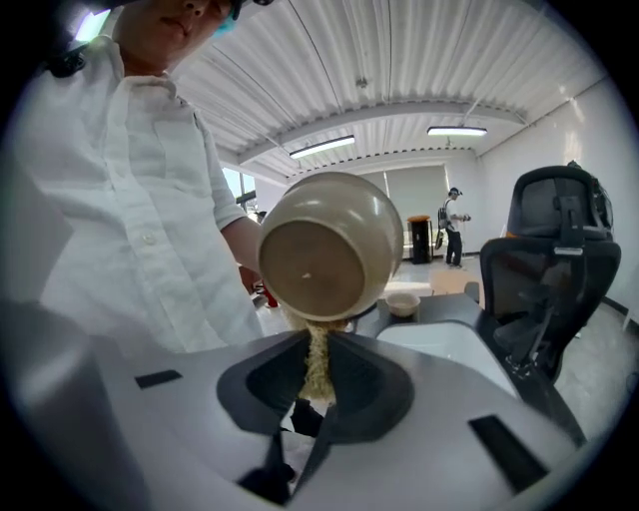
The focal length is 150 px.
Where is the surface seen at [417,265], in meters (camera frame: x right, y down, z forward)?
(2.120, 0.210, 3.033)

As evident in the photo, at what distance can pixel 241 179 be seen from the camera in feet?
13.637

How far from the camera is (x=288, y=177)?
4003 mm

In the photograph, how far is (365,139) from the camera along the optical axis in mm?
2525

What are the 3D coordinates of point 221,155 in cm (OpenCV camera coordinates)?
(-178.6, -179.0, 206.8)

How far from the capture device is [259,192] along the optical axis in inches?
165.06

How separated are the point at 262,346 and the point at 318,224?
0.239ft

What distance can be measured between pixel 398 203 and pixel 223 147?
3.910 meters

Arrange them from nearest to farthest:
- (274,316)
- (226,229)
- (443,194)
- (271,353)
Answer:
(271,353) < (226,229) < (274,316) < (443,194)

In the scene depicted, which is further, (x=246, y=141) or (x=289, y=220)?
(x=246, y=141)

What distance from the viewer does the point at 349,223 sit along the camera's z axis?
66 mm

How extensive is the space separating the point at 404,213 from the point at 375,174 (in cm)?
121.3

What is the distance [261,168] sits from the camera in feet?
10.069

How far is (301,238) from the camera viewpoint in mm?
71

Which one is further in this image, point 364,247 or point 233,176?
point 233,176

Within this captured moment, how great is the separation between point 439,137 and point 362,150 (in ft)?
5.726

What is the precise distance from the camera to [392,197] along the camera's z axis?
3.384 meters

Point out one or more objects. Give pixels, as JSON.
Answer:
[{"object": "black office chair", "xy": [553, 264]}]
